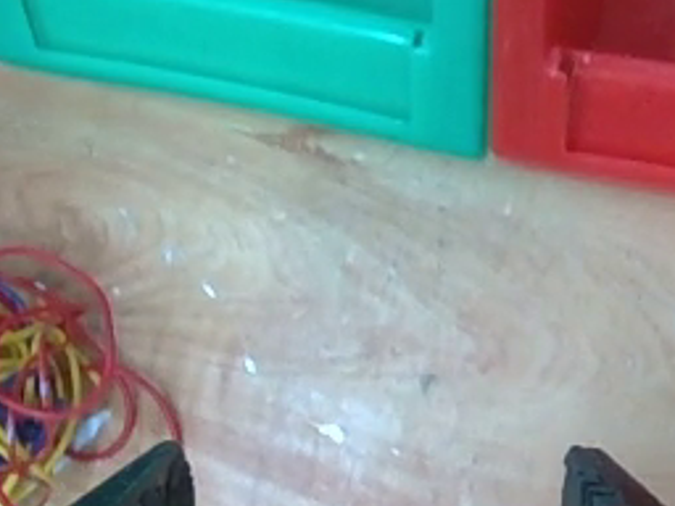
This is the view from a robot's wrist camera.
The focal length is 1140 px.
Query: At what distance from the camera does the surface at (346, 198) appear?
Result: 10.7 inches
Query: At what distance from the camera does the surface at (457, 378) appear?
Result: 10.1 inches
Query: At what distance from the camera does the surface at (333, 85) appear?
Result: 9.3 inches
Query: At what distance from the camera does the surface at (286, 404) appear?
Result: 10.6 inches
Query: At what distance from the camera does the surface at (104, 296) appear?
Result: 11.3 inches
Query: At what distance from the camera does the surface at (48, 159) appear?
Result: 11.8 inches
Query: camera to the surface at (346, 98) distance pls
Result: 9.4 inches
